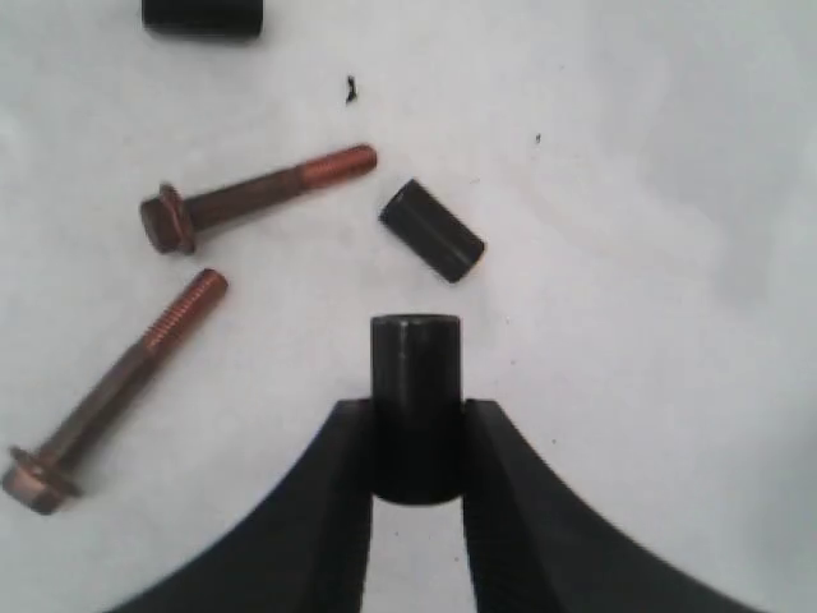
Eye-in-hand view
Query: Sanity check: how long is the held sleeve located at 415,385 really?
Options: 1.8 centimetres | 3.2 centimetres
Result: 3.2 centimetres
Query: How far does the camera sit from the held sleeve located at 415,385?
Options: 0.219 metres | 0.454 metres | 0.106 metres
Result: 0.106 metres
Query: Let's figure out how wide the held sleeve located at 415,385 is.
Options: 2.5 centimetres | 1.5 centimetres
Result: 1.5 centimetres
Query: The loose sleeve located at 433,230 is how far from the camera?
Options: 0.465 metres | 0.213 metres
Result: 0.213 metres
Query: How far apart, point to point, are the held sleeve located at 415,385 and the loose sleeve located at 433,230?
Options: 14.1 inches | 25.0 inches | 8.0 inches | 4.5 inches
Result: 4.5 inches
